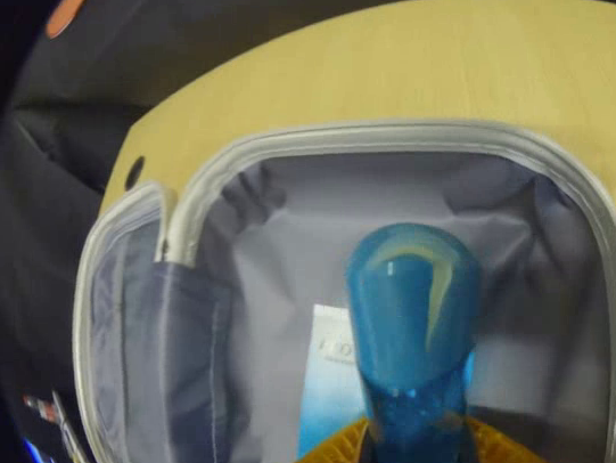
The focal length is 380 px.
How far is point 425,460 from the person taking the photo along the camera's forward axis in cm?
10.2

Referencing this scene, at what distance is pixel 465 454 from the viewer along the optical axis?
0.301 ft

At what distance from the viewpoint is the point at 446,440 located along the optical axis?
0.336ft

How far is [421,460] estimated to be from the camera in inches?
4.01
